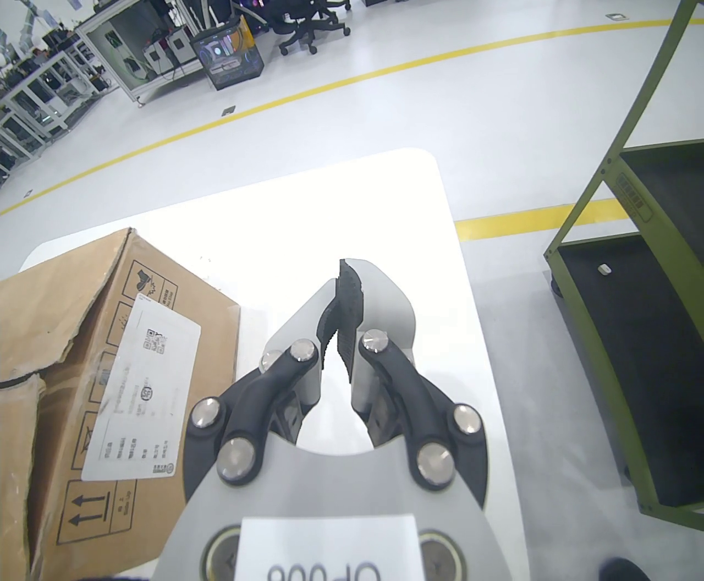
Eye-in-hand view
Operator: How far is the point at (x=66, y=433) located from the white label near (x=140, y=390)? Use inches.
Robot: approx. 2.1in
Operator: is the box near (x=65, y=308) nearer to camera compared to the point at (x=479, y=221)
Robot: yes
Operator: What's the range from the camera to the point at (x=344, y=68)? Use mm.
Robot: approx. 1904mm
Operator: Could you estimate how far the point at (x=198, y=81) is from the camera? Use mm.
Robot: approx. 2666mm
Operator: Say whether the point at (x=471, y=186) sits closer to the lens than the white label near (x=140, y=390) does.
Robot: no
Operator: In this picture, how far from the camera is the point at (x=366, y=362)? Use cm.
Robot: approx. 8.4cm
